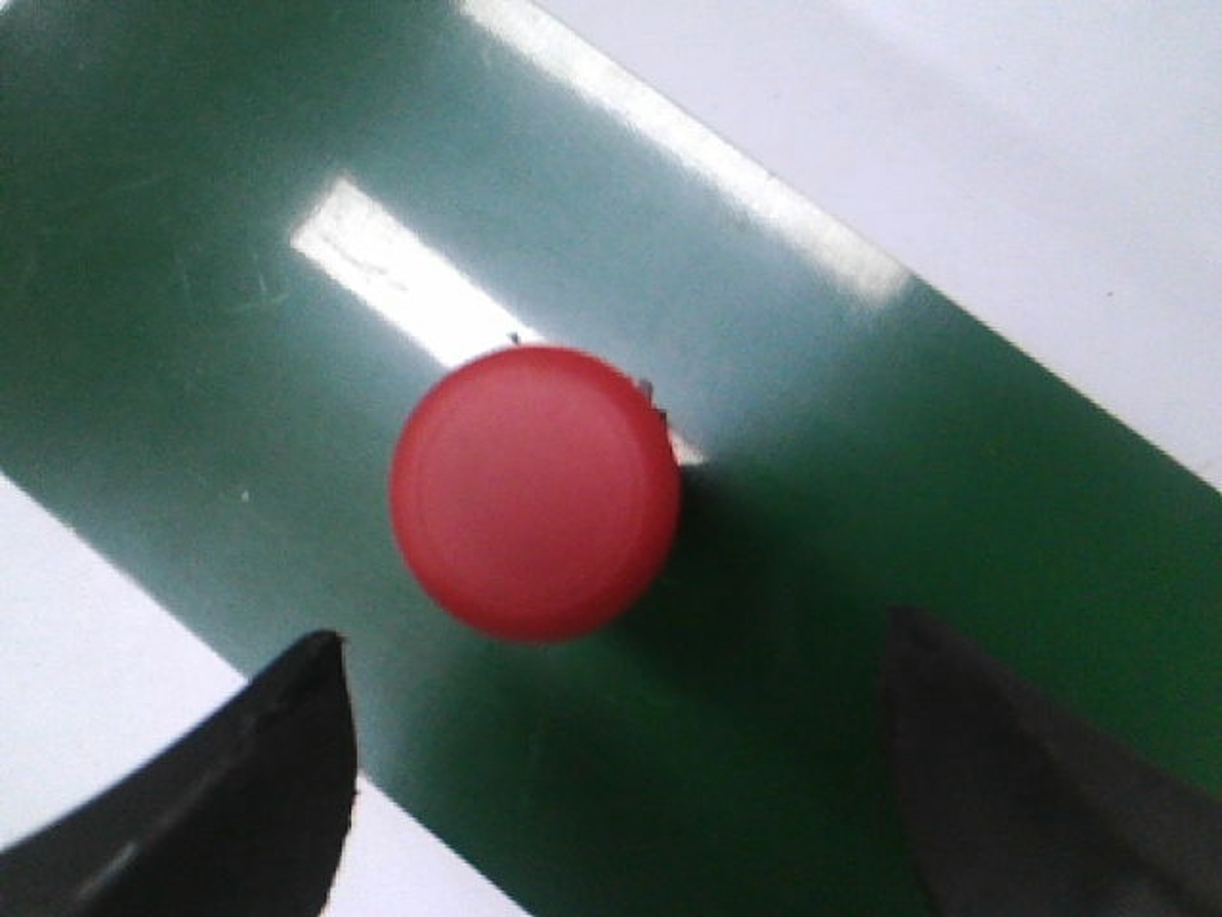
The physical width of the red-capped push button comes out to 3.5 centimeters.
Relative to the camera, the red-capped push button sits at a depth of 11.1 centimeters.
